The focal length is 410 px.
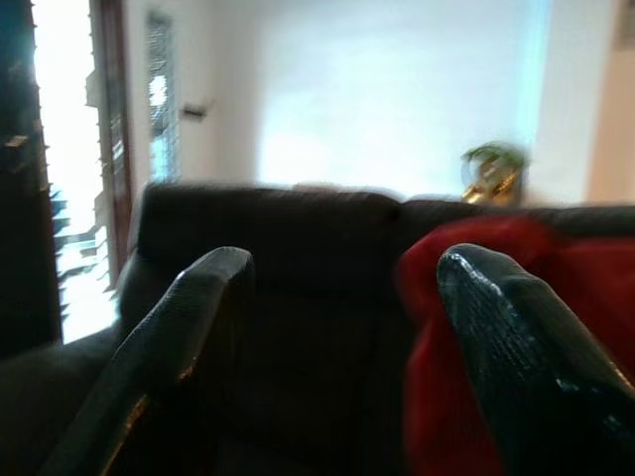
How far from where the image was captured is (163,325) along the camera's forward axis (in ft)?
0.21

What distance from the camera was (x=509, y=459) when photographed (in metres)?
0.07

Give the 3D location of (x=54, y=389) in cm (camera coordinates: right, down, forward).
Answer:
(-55.3, 31.3, 83.4)

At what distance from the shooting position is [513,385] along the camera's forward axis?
0.07 m

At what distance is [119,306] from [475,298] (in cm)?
102.6

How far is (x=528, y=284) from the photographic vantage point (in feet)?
0.23

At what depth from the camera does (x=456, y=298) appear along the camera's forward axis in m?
0.09

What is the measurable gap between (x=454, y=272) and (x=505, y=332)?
24mm

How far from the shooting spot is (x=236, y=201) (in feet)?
2.83

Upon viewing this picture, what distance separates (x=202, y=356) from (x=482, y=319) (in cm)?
5.1

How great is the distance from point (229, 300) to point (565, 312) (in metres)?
0.06

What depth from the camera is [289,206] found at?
83.3 centimetres

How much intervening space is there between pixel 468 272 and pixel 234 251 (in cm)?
5.2

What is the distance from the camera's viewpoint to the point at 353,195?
825mm

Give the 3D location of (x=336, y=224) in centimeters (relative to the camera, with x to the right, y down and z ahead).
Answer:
(3.1, -2.6, 80.8)

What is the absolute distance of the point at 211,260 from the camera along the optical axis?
85 mm

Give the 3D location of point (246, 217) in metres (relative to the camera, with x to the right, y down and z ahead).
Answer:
(-0.156, -0.042, 0.849)
